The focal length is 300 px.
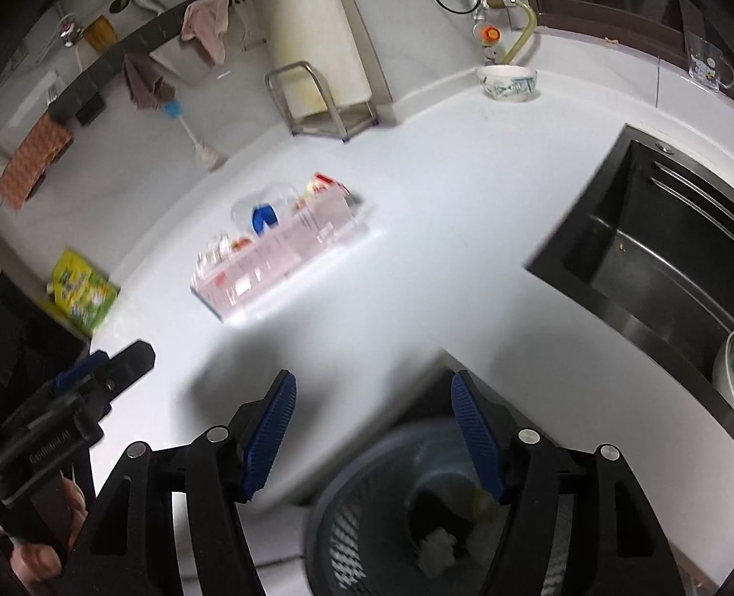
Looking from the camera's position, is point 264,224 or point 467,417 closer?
point 467,417

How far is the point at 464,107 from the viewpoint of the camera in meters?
0.422

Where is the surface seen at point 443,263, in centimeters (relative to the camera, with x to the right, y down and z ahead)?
(6.3, -2.9, 24.1)

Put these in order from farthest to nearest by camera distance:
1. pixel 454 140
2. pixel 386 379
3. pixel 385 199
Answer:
pixel 454 140, pixel 385 199, pixel 386 379

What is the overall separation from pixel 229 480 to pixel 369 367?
0.154 m

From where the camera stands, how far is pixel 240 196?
0.473 m

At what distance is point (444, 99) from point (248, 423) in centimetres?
59.5

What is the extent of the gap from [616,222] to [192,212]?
0.703 m

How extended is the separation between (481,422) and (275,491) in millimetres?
170

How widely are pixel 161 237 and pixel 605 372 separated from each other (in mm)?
726

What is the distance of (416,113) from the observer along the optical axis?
445 millimetres

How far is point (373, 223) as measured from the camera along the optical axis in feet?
0.983

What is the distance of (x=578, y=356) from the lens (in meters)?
0.159

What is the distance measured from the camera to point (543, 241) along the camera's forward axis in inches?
8.68

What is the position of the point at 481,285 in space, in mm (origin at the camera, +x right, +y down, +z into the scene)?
(89, -10, 217)

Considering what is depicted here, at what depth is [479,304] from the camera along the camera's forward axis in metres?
0.209

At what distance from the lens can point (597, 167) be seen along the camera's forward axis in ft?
0.819

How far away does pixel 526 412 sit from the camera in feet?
0.505

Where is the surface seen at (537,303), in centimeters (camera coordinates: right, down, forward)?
(12.6, 0.3, 19.2)

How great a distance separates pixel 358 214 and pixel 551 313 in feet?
0.724

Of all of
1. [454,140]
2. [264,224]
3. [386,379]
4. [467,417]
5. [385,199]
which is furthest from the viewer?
[454,140]

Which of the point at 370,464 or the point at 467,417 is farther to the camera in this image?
the point at 370,464
